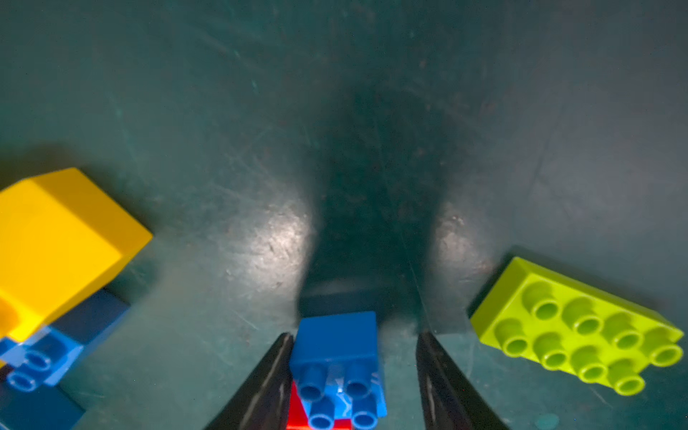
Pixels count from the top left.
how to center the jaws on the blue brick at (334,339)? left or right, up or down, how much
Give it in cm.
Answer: That's 0.5 centimeters left and 1.2 centimeters up.
